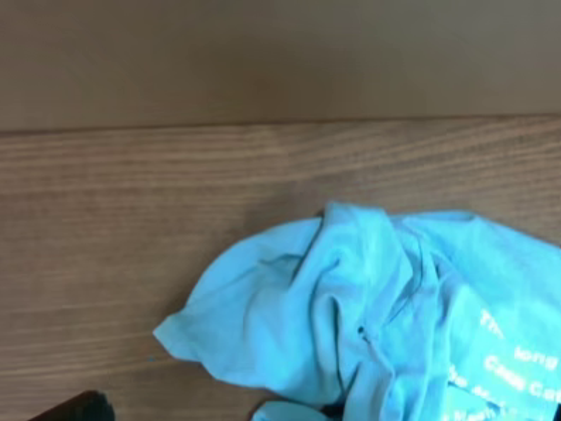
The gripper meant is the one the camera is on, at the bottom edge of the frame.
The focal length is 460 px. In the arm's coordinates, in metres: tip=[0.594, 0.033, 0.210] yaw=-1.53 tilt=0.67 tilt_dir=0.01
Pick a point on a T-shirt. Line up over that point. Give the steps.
T-shirt: at (426, 325)
Where the gripper would land: (324, 376)
Error right in the image ≈ 0.060 m
Error up in the image ≈ 0.031 m
Image right, in the arm's axes = (cos(yaw), sin(yaw)) = (cos(-1.53), sin(-1.53)) = (0.041, -0.999)
Image up, in the arm's axes = (-sin(yaw), cos(yaw)) = (0.999, 0.041)
Move = error right × image right + error up × image up = 0.060 × (0.041, -0.999) + 0.031 × (0.999, 0.041) = (0.033, -0.059) m
New position = tip + move = (0.594, 0.033) + (0.033, -0.059) = (0.627, -0.026) m
Distance to move = √(0.033² + (-0.059)²) = 0.068 m
Lined up to begin with (within 0.02 m)? 0.068 ≥ 0.02, so no
